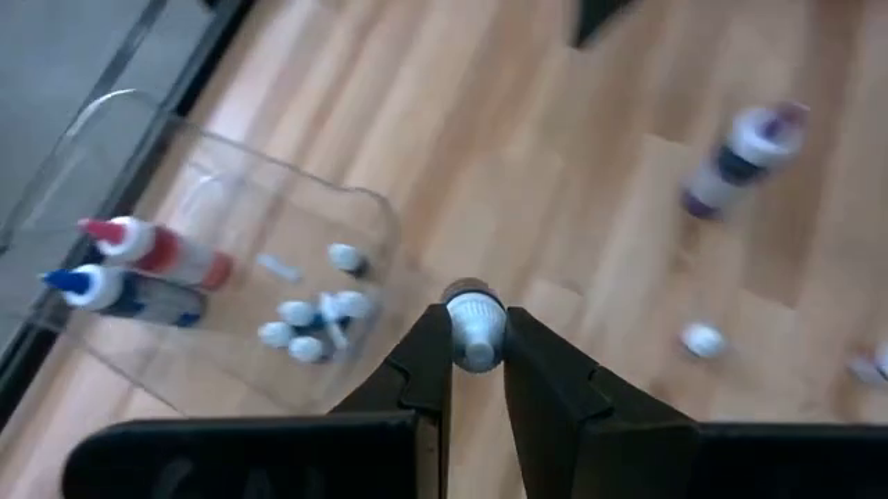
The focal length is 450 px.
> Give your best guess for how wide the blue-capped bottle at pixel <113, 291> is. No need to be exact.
3 cm.
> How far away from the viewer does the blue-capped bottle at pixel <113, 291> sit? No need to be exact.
29 cm.
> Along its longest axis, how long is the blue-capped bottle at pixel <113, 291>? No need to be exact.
11 cm.
